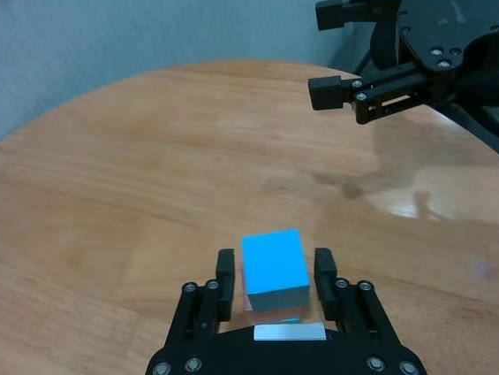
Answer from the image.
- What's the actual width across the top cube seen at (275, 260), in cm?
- Looks like 3.1 centimeters.
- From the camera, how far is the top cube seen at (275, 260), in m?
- It's roughly 0.168 meters from the lens.
